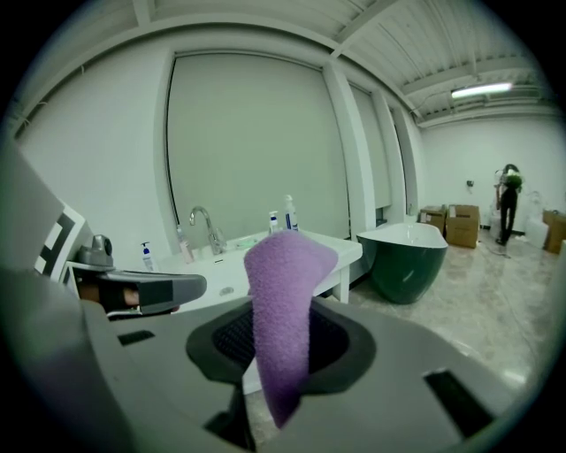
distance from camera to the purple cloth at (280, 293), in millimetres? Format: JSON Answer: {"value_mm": 76}
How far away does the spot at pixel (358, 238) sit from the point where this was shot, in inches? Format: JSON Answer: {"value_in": 37.4}
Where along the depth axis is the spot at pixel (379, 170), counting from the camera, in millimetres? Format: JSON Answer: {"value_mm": 1558}
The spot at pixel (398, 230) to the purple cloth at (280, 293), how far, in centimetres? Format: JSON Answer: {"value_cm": 183.3}
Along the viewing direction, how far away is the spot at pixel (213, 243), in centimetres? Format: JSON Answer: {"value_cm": 61.8}
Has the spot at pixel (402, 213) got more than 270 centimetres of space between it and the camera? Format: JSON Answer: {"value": false}
